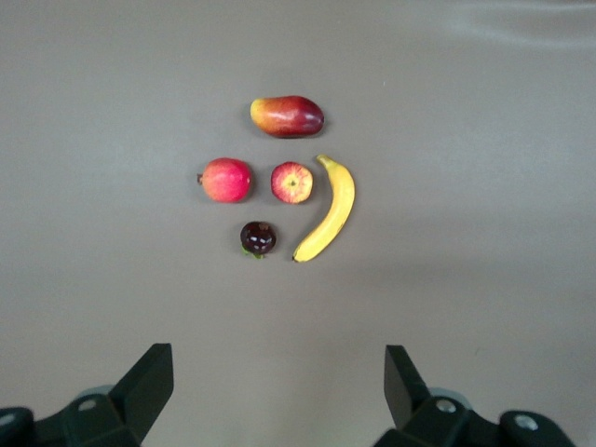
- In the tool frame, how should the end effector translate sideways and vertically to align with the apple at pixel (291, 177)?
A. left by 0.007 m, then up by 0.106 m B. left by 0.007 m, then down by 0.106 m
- A
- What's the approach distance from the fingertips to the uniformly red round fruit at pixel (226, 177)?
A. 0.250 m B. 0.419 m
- B
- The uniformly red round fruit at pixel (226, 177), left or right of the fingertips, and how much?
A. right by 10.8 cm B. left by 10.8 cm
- B
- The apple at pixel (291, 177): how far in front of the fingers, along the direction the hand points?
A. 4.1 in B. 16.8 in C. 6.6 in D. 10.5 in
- B
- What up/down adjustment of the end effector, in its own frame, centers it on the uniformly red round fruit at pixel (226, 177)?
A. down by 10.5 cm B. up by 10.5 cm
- B
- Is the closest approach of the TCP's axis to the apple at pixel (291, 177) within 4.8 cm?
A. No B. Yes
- A
